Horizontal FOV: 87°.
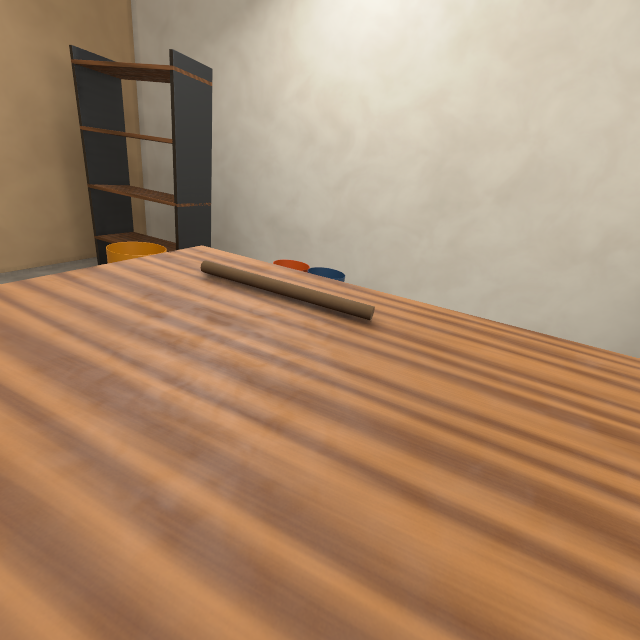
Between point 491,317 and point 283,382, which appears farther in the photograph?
point 491,317

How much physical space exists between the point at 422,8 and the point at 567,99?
3.583ft

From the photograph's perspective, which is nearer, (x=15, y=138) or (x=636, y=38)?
(x=636, y=38)

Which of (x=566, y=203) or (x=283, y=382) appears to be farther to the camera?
(x=566, y=203)

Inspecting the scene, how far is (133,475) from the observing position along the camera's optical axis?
0.780ft

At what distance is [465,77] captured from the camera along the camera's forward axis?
7.213 feet

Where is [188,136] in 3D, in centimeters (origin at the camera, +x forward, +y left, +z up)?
(226.7, 89.4, 124.8)

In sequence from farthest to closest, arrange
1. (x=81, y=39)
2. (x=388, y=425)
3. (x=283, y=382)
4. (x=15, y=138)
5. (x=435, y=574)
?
1. (x=81, y=39)
2. (x=15, y=138)
3. (x=283, y=382)
4. (x=388, y=425)
5. (x=435, y=574)

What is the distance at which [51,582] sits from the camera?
175 mm

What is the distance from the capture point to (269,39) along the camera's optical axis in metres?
2.578

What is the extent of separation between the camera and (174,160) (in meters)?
2.234

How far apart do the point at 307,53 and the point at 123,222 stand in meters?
2.051

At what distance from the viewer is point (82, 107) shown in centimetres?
240.6

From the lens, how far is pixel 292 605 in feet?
0.593

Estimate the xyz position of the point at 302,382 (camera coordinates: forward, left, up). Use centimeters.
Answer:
(37.0, 1.9, -6.9)

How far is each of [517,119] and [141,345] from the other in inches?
105.36

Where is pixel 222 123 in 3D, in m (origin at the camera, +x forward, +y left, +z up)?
(2.949, 0.862, 1.738)

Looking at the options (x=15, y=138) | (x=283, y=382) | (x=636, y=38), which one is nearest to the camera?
(x=283, y=382)

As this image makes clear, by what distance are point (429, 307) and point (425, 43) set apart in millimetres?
2440

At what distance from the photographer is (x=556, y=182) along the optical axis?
2.196 metres

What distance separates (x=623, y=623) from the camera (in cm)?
19.6

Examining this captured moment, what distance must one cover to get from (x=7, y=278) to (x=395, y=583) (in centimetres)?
337.7

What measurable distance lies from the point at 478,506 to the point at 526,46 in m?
2.788
